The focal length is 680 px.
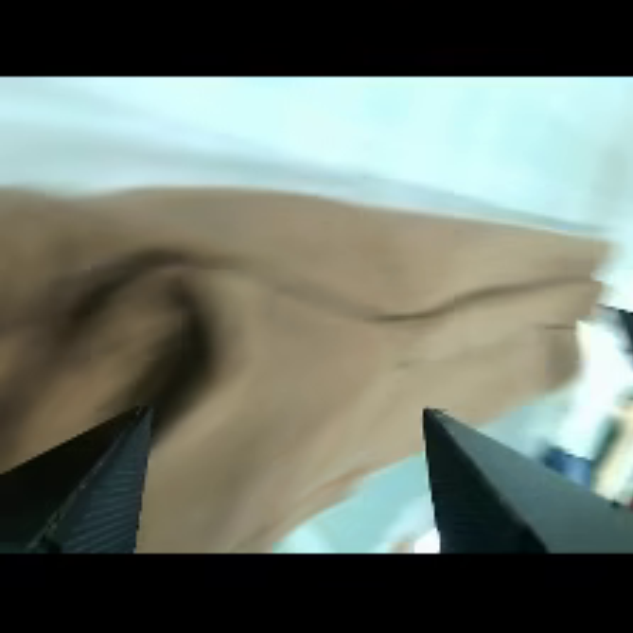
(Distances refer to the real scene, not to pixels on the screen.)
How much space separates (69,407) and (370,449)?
24.2 cm

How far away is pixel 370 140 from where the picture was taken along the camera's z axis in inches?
11.32

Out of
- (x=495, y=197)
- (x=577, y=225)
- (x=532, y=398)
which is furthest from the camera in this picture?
(x=532, y=398)

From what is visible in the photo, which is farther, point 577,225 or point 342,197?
point 577,225

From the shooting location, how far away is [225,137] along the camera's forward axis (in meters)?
0.225

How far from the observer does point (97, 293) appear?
0.682ft

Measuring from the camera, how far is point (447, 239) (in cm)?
37.8

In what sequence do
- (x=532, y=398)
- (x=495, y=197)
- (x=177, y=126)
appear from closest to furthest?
(x=177, y=126) < (x=495, y=197) < (x=532, y=398)

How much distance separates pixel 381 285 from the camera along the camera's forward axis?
34.5cm

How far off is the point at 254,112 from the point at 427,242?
157 mm

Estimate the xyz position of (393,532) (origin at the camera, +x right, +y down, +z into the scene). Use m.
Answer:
(0.059, 0.165, 0.522)

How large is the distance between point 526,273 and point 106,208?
0.367m

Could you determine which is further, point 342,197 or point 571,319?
point 571,319

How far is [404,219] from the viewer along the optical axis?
13.16 inches

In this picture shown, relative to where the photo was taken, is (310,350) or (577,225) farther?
(577,225)

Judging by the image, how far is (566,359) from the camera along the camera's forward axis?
68.7cm

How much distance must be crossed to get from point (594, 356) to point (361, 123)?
587 millimetres

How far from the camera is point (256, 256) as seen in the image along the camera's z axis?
0.259 m

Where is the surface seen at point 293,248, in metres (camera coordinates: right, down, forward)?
(-0.009, -0.027, 0.274)

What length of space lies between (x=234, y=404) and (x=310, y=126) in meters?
0.119

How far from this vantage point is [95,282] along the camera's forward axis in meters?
0.206

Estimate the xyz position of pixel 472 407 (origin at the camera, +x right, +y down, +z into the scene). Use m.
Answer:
(0.121, 0.071, 0.534)

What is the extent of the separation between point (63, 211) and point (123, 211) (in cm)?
2.0
